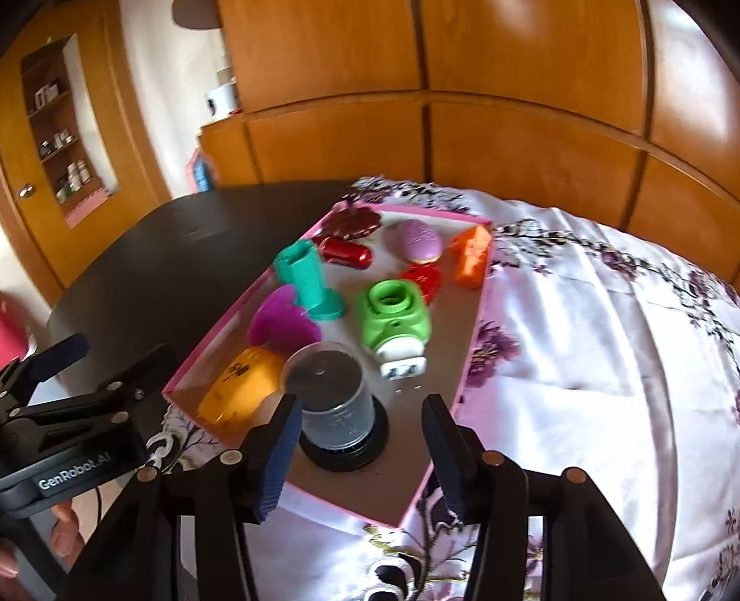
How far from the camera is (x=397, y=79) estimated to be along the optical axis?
0.39 meters

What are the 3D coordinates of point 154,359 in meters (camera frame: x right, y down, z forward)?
(-0.105, 0.027, 0.115)

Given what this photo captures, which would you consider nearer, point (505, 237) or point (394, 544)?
point (394, 544)

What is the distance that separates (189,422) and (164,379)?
0.10 m

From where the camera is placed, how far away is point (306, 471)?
15.8 centimetres

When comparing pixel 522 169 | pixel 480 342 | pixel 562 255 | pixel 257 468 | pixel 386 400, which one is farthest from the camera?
pixel 522 169

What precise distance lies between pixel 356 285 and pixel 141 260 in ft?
1.47

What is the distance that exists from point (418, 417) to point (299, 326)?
0.10 m

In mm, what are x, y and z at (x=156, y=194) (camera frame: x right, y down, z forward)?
(-1301, -686, 1398)

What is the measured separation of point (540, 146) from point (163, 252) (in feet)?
2.16

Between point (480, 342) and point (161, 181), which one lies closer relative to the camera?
point (480, 342)

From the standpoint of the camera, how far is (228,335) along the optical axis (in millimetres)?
232

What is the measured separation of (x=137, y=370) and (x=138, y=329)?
25.9 centimetres

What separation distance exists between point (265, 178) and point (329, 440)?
0.63 m

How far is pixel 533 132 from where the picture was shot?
1.188 ft

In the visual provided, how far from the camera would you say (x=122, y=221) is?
4.104 feet

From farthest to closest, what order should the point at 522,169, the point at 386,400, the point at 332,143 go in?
the point at 332,143 → the point at 522,169 → the point at 386,400

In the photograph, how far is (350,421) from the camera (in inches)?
5.39

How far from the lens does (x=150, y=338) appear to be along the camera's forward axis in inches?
10.63

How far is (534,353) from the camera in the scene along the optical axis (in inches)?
8.01

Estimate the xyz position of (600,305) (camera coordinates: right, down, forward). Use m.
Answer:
(0.233, 0.000, 0.233)

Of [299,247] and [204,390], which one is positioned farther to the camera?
[299,247]

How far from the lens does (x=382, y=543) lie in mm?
123
